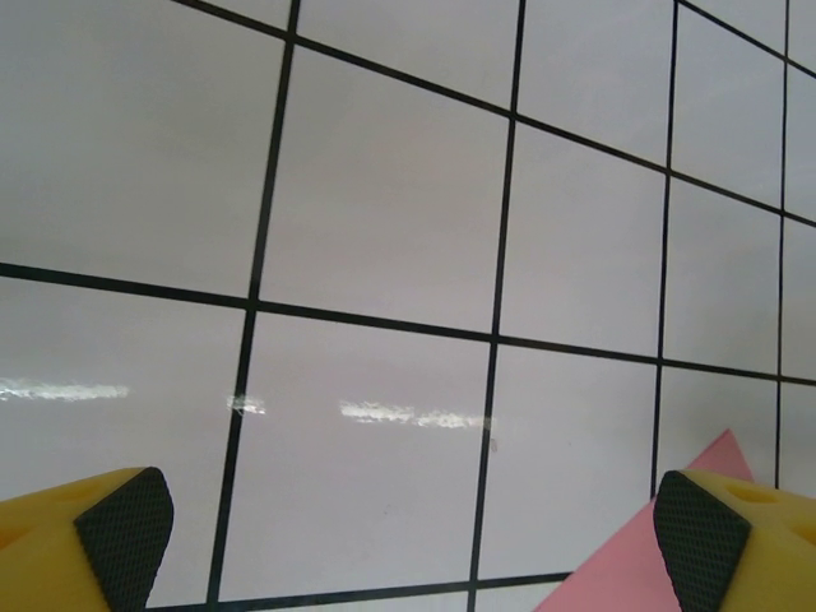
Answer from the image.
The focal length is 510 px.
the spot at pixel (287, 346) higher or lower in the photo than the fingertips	higher
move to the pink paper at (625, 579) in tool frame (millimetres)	102 right / 147 down / 86 forward
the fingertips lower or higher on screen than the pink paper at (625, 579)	higher
